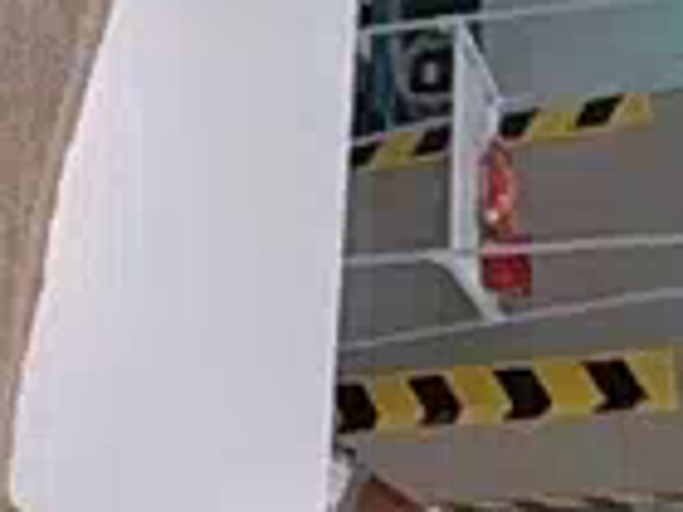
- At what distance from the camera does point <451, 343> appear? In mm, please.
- 2209 mm
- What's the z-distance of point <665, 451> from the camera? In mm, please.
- 2305 mm
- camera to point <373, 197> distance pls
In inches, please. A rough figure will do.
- 97 in
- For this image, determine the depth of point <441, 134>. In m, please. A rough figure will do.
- 2.47 m
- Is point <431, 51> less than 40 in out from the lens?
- Nope
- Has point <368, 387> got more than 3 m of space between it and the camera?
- Nope
